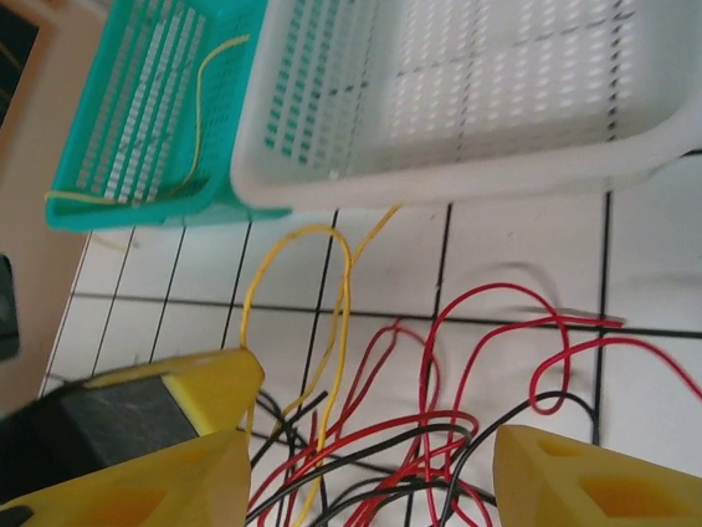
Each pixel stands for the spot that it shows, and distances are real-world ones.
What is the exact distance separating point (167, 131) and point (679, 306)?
51.3 centimetres

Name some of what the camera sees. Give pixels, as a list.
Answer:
- red cables (482, 339)

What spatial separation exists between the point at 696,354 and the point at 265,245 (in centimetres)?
32.3

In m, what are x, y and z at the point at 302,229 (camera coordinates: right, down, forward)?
(-0.040, -0.028, 0.406)

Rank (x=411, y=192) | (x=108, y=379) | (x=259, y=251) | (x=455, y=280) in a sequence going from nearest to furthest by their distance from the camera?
(x=108, y=379), (x=411, y=192), (x=455, y=280), (x=259, y=251)

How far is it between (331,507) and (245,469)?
0.854 feet

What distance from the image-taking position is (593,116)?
0.972 feet

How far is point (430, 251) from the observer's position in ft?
1.111

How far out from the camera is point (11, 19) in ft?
2.081

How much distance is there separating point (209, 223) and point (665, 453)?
390 mm

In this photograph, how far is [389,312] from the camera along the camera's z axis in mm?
342

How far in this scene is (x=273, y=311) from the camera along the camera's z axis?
0.407 meters

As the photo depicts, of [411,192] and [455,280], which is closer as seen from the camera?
[411,192]

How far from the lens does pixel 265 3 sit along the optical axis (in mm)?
354

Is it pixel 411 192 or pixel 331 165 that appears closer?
pixel 411 192

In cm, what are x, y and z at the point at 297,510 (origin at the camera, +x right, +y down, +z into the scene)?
(-3.7, 17.1, 33.6)

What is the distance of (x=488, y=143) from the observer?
332mm

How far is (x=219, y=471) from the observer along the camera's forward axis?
0.078 metres
